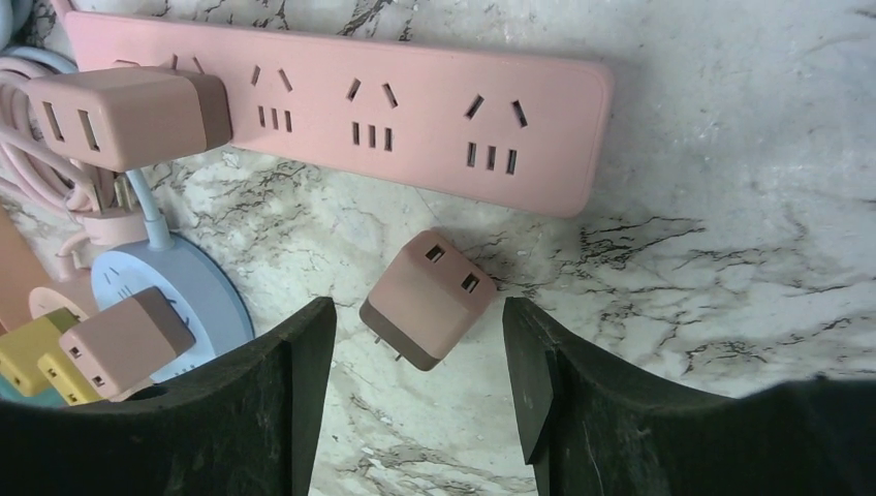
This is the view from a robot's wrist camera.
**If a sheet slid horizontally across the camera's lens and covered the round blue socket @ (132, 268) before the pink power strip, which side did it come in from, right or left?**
left

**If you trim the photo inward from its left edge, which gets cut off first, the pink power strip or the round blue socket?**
the round blue socket

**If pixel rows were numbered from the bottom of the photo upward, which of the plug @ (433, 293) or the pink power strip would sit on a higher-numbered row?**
the pink power strip

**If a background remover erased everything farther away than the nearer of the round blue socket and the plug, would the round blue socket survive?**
no

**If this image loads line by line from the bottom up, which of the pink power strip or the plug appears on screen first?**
the plug

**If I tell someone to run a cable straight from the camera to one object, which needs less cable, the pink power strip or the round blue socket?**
the pink power strip

